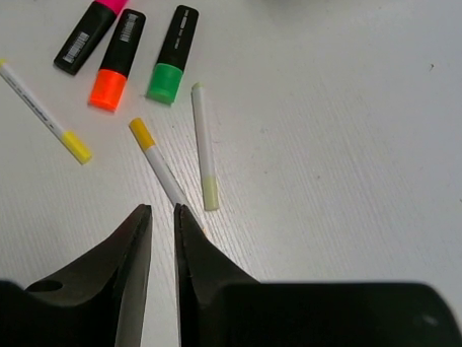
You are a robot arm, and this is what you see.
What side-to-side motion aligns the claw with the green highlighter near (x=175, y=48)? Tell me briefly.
Best guess: 0.1 cm right.

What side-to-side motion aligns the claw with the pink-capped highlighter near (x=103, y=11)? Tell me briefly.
Best guess: 6.8 cm left.

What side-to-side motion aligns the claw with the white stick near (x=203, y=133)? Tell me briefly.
Best guess: 2.7 cm right.

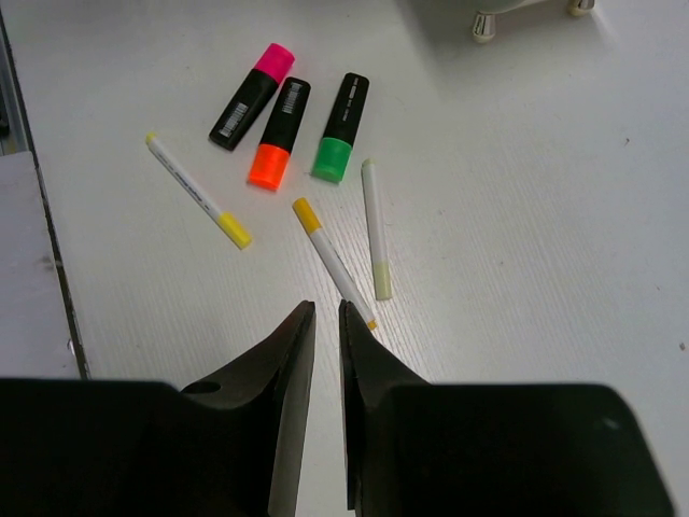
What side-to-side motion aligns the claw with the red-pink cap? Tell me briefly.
Best guess: 5.6 cm left.

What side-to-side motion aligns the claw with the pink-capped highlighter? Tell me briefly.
Best guess: 6.8 cm left.

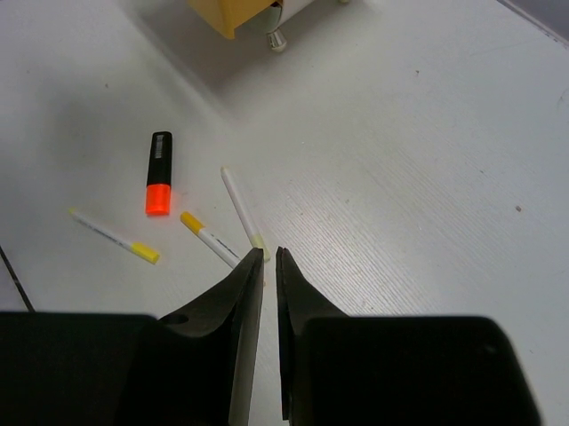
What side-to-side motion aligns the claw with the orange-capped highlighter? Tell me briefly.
Best guess: 13.8 cm left.

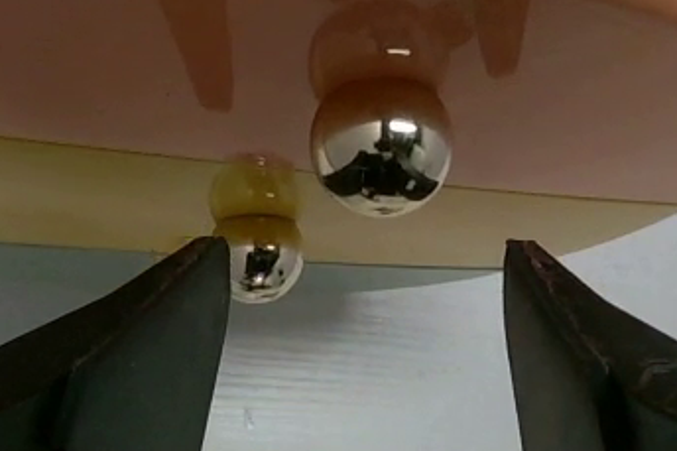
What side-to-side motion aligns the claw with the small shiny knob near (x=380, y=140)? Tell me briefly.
Best guess: 0.4 cm right.

